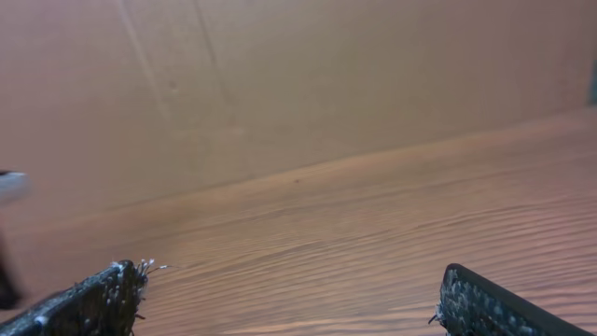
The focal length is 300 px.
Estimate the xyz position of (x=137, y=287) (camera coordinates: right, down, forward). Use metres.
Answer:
(-0.049, 0.037, 0.092)

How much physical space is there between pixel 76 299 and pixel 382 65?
0.576 metres

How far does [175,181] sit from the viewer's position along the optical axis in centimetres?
67.8

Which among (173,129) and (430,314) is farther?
(173,129)

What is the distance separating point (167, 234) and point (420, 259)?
416 mm

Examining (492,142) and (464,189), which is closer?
(464,189)

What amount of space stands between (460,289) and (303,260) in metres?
0.309

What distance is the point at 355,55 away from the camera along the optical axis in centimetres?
55.4

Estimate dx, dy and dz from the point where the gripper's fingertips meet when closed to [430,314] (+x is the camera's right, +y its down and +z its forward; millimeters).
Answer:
(123, 100, 179)

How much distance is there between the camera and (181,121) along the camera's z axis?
622 mm

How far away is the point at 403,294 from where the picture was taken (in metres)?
0.301

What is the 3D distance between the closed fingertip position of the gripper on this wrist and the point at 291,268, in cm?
29.5

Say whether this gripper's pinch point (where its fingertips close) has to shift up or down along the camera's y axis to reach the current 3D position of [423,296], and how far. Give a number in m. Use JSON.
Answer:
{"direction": "down", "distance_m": 0.092}

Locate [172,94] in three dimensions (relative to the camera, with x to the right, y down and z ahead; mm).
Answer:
(-247, -143, 601)

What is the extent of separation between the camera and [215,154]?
647 millimetres

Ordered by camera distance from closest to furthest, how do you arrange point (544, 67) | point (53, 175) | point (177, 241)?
1. point (177, 241)
2. point (544, 67)
3. point (53, 175)

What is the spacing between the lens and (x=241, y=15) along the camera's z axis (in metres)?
0.538

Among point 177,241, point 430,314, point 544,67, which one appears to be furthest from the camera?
point 544,67

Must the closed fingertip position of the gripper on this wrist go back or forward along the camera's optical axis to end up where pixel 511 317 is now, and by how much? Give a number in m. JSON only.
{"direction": "back", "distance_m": 0.028}

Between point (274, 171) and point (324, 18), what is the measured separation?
0.313m

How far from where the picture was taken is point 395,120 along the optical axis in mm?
598

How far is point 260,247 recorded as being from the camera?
1.406 feet

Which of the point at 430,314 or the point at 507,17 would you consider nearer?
the point at 430,314

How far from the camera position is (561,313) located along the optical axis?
246 millimetres

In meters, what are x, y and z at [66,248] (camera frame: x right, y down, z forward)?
(-0.451, 0.162, 0.589)

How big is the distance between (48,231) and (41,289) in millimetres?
280

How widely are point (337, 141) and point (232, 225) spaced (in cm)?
26.8
